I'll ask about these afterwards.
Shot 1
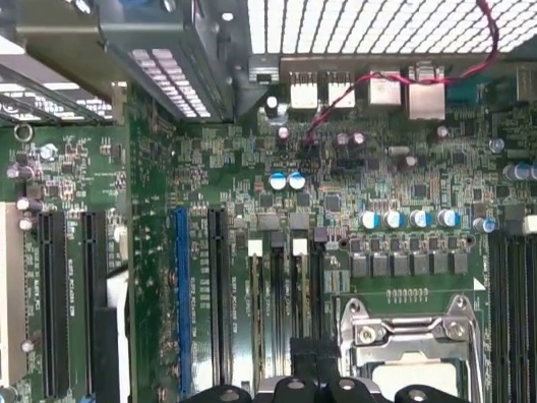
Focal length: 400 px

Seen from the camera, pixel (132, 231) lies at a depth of 13.5 centimeters.
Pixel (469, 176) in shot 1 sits 20.5 centimeters from the camera.
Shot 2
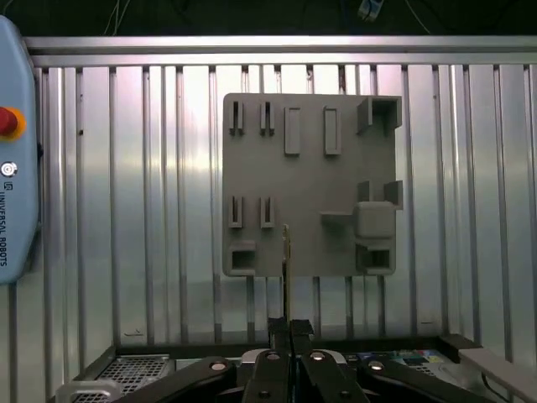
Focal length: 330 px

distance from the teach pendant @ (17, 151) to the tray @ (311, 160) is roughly 32.6 centimeters
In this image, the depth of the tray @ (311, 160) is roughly 39.6 centimeters.
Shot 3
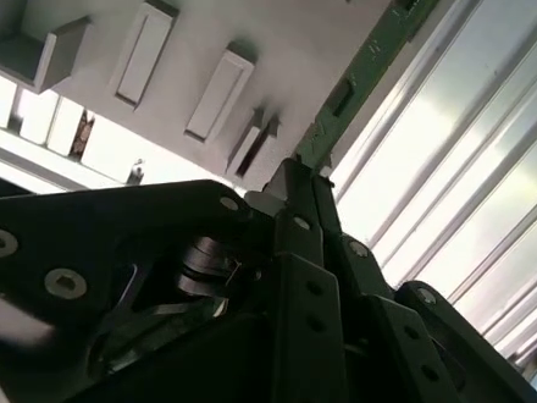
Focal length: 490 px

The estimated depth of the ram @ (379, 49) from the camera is 16.6 centimeters.
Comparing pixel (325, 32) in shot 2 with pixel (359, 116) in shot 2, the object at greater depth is pixel (325, 32) in shot 2.
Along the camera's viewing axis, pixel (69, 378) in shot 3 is 7.2 centimeters out.
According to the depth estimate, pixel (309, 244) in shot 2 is 39.5 centimeters from the camera.
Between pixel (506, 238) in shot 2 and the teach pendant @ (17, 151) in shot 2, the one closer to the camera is the teach pendant @ (17, 151) in shot 2.
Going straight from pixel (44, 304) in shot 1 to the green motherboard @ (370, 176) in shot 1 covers 17.3 centimeters.
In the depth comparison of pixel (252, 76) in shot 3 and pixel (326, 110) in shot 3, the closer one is pixel (326, 110) in shot 3.
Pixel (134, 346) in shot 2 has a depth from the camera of 38.7 centimeters.
